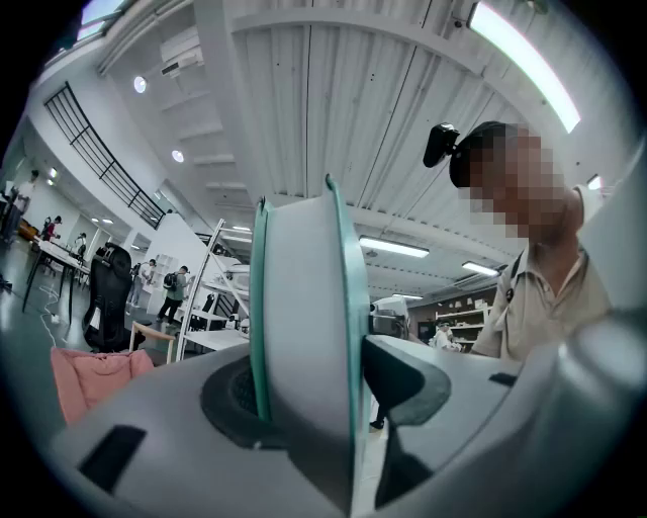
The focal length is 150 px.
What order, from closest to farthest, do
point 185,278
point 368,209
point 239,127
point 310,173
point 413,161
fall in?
point 239,127
point 413,161
point 310,173
point 368,209
point 185,278

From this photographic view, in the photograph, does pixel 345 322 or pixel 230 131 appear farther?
pixel 230 131

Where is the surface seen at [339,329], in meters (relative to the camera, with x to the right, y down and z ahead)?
(0.007, 0.036, 0.073)

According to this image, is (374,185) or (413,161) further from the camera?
(374,185)

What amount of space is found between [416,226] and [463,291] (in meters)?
3.91

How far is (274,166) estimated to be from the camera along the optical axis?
1652 millimetres

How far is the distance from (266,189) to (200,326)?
11.060 feet

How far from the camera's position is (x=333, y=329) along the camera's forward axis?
7.4 centimetres

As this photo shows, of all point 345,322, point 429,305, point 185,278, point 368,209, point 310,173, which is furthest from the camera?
point 429,305

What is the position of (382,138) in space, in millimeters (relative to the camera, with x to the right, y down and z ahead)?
(543, -1148, 1179)

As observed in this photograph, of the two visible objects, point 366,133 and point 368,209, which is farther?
point 368,209

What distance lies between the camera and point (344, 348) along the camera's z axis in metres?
0.07

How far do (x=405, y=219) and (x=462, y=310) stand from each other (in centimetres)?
411.6

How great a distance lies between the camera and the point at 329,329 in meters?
0.07

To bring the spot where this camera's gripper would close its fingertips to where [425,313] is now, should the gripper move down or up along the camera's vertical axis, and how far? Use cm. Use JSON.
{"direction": "down", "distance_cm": 187.3}

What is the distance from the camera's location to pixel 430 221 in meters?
2.06

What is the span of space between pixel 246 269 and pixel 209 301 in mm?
2859

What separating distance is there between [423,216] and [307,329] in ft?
8.21

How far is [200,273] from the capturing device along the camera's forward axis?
1009 millimetres

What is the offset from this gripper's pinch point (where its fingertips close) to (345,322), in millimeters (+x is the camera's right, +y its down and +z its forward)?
(2, -21, -36)

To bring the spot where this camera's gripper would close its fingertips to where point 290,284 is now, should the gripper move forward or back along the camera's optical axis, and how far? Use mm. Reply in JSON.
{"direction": "back", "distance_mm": 26}

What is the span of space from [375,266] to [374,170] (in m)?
2.61

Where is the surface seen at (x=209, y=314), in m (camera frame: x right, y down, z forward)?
(-2.712, 1.302, 2.968)

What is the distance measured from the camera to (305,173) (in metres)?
1.70

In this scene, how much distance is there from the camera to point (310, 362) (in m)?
0.07

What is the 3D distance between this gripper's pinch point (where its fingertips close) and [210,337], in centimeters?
144.1

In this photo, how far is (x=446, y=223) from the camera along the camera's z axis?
2.02m
